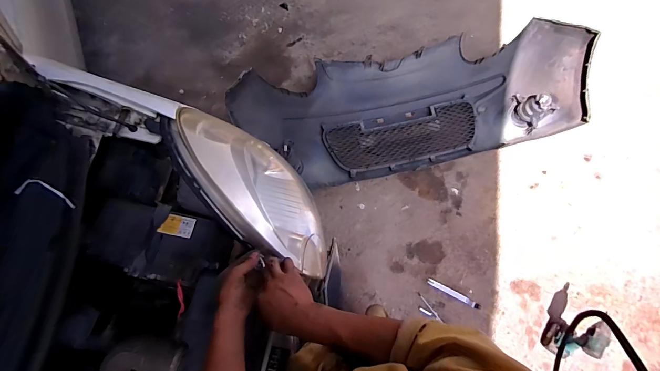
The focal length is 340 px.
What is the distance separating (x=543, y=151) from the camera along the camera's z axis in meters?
1.821

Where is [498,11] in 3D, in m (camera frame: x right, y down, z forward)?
(1.141, -1.181, 2.275)

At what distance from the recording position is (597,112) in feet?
6.843

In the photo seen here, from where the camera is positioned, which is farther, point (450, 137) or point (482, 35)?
point (482, 35)

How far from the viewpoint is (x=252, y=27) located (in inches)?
85.73

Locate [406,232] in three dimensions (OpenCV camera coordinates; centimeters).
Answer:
(36.4, 22.4, 159.6)

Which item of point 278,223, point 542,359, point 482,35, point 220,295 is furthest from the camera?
point 482,35

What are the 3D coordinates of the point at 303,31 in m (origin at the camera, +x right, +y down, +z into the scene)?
(-0.166, -0.986, 2.146)

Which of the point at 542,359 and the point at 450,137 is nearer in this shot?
the point at 542,359

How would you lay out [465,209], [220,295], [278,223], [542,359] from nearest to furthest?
[220,295] < [278,223] < [542,359] < [465,209]

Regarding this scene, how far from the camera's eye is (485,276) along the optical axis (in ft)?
5.030

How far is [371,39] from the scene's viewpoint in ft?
6.930

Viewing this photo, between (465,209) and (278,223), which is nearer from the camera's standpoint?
(278,223)

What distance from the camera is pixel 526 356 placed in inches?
55.14

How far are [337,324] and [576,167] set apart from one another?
188.2 centimetres

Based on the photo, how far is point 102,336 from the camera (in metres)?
0.744

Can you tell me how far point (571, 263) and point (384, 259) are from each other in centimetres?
88.7

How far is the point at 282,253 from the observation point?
701 millimetres

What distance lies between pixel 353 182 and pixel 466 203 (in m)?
0.583

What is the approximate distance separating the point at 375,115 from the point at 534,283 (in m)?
1.113

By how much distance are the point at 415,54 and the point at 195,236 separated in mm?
1521

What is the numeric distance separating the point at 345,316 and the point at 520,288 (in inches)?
53.88

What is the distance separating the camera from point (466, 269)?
1.547 metres
